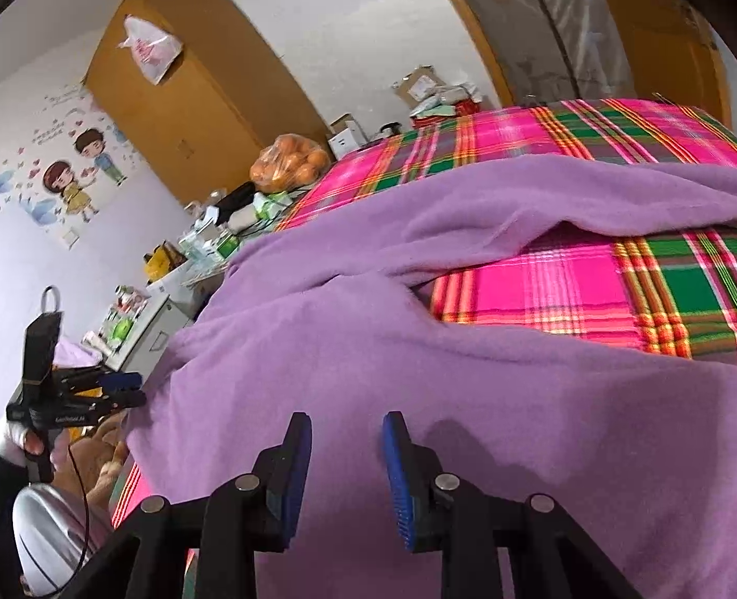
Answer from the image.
[request] Which is the more distant of the sweater at (403, 347) and the wooden wardrobe at (195, 92)?
[reply] It's the wooden wardrobe.
[request] Does the point at (407, 194) appear closer to the camera than the point at (386, 73) in this picture?
[reply] yes
[request] The point at (251, 371) or the plaid bed at (532, 284), which one's closer?
[reply] The plaid bed at (532, 284) is closest.
[request] Please tell me the depth of the point at (579, 173) as seen from the camera. Round it.
[reply] The depth is 7 in.
[request] How far back from the lens is the point at (324, 146)? Round it.
[reply] Maybe 63 in.
